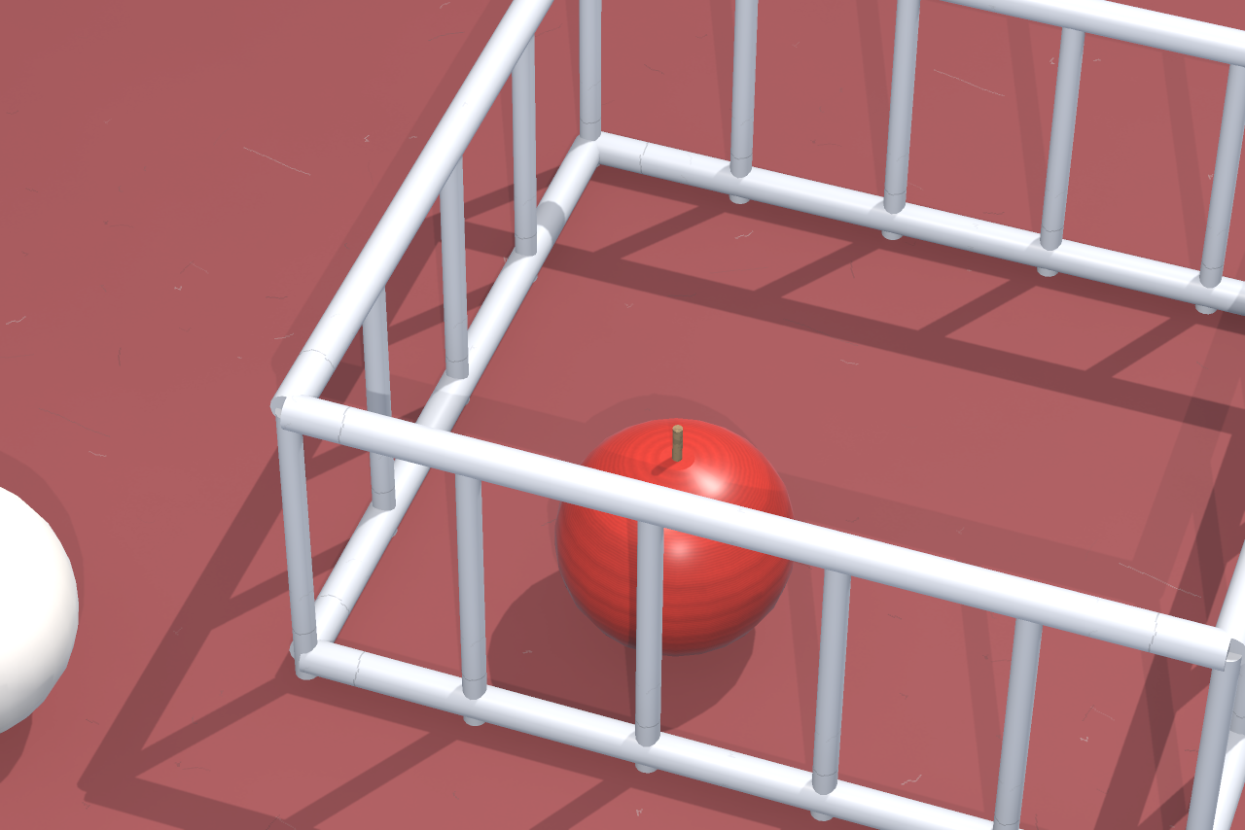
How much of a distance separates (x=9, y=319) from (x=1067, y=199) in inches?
11.80

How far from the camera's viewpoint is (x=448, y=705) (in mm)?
977

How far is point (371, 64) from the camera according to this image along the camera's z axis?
1.167 meters

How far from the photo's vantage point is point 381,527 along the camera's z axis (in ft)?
3.336

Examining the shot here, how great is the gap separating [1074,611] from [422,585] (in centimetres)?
20.3

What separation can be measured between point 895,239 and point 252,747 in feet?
0.832

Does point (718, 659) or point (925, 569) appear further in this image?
point (718, 659)

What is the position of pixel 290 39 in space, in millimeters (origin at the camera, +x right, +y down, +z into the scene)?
(-99, -112, 1176)

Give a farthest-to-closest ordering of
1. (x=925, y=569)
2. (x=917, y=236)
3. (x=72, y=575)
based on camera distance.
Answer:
(x=917, y=236)
(x=72, y=575)
(x=925, y=569)

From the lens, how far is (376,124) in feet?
3.765

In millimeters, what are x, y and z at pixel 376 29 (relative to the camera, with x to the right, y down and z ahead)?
(-73, -115, 1179)

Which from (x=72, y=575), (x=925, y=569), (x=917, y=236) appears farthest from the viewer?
(x=917, y=236)

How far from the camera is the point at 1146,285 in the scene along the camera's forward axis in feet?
3.575

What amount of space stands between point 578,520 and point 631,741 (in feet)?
0.183

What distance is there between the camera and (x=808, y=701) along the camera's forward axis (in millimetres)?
988

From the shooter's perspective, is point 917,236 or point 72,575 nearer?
point 72,575

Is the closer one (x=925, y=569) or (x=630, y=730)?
(x=925, y=569)

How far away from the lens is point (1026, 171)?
1.134 meters

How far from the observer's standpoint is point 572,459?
1.049 metres

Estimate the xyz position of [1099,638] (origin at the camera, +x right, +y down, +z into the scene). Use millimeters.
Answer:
(106, 50, 882)

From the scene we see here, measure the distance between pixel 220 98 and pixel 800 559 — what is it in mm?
327

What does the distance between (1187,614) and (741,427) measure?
13.1cm

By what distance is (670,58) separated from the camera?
1170 millimetres
